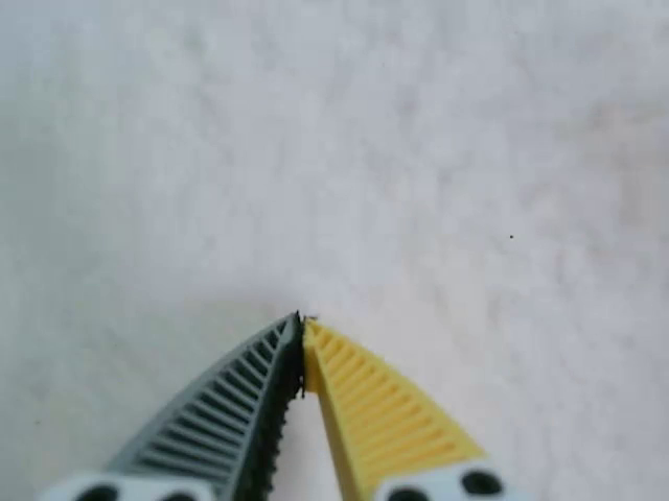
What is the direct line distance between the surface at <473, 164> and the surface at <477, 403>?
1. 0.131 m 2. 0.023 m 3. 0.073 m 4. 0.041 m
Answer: 3
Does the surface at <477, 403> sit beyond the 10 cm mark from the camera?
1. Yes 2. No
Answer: 1
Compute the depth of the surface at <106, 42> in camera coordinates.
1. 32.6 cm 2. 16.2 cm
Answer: 2
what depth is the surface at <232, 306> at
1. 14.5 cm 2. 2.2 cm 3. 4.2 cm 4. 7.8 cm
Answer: 1
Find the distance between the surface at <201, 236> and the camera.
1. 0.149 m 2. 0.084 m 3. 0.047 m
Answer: 1
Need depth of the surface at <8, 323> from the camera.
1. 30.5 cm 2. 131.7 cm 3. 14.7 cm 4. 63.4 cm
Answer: 3
